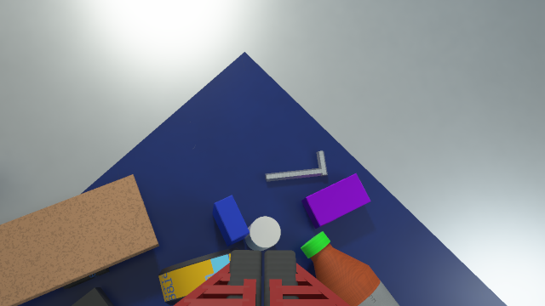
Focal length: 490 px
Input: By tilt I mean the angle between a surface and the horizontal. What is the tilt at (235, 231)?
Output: 0 degrees
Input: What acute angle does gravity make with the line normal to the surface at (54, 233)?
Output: 20 degrees
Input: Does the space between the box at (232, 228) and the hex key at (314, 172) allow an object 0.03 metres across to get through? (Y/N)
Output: Y
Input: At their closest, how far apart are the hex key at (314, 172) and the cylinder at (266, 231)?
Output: 0.05 metres
